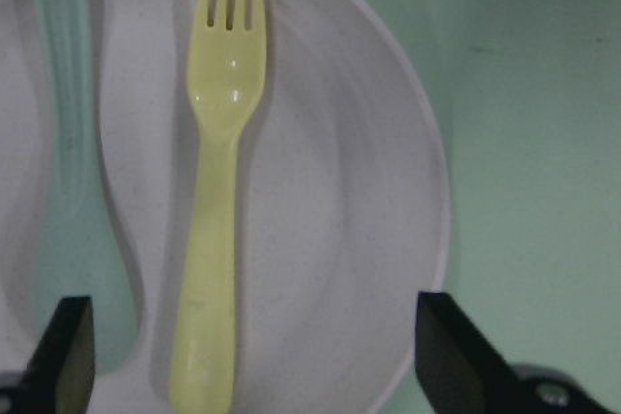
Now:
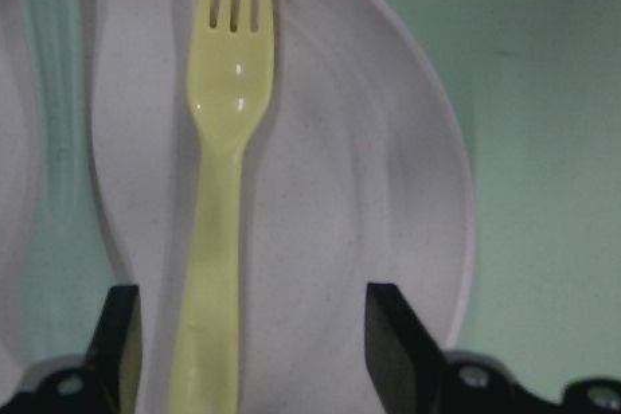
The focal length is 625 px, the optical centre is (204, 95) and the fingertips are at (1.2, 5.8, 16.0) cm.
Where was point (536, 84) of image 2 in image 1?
[510, 78]
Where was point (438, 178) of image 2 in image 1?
[417, 165]
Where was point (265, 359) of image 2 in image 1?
[260, 334]
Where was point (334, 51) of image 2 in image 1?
[321, 48]
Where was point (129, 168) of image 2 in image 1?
[134, 155]
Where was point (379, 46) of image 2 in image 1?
[362, 43]
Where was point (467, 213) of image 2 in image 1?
[442, 196]
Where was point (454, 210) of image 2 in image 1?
[432, 195]
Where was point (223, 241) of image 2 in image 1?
[220, 224]
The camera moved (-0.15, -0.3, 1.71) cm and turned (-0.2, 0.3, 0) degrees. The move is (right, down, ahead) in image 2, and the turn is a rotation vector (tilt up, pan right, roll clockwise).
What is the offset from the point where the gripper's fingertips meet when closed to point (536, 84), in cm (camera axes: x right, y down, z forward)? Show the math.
In image 1: (510, 78)
Lens distortion: small
Without the rotation = (510, 78) rotated by (0.2, -0.3, 0) degrees = (506, 76)
Parallax in x = 506 − 536 = -30 px
Pixels from centre = 506 − 204 = 302 px
Depth = (focal length × move right − pixels from centre × move ahead) ÷ parallax = (625 × (-0.15) − 302 × 1.71) ÷ (-30) = (-93.75 − 516.42) ÷ (-30) = -610.17 ÷ (-30) = 20.3 cm
Right of the camera = (x − centre x) × depth ÷ focal length = (536 − 204) × 20.3 ÷ 625 = 10.8 cm
Down from the camera = (y − centre y) × depth ÷ focal length = (84 − 95) × 20.3 ÷ 625 = -0.4 cm
From the fingertips = (right, down, depth) − fingertips = (10.8, -0.4, 20.3) − (1.2, 5.8, 16.0) = (9.6, -6.2, 4.3) cm
Would the fingertips close on that exact spot? no
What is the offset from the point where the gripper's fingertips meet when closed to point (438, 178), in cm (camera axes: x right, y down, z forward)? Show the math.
In image 1: (417, 165)
Lens distortion: small
Without the rotation = (417, 165) rotated by (0.2, -0.3, 0) degrees = (413, 163)
Parallax in x = 413 − 438 = -25 px
Pixels from centre = 413 − 204 = 209 px
Depth = (focal length × move right − pixels from centre × move ahead) ÷ parallax = (625 × (-0.15) − 209 × 1.71) ÷ (-25) = (-93.75 − 357.39) ÷ (-25) = -451.14 ÷ (-25) = 18.0 cm
Right of the camera = (x − centre x) × depth ÷ focal length = (438 − 204) × 18.0 ÷ 625 = 6.7 cm
Down from the camera = (y − centre y) × depth ÷ focal length = (178 − 95) × 18.0 ÷ 625 = 2.4 cm
From the fingertips = (right, down, depth) − fingertips = (6.7, 2.4, 18.0) − (1.2, 5.8, 16.0) = (5.5, -3.4, 2.0) cm
Would the fingertips close on that exact spot? no
